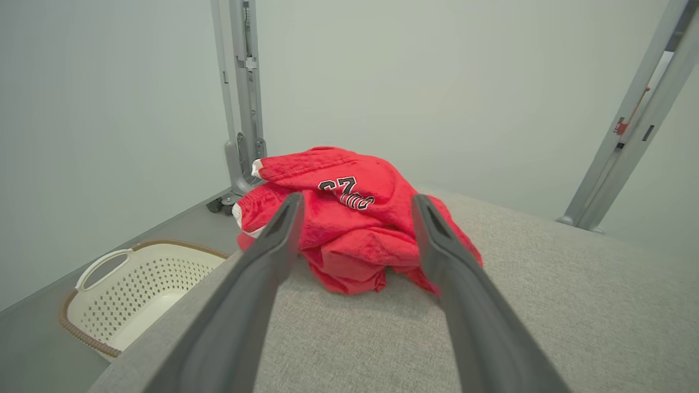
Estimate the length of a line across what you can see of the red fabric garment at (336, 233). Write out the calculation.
Real size: about 14.3 cm
Opposite edges: (335, 148), (338, 292)
Apparent size = sqrt((338 - 335)^2 + (292 - 148)^2) = 144 px
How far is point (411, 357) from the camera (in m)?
0.210
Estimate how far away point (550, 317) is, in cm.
24.3
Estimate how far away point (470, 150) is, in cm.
70.1
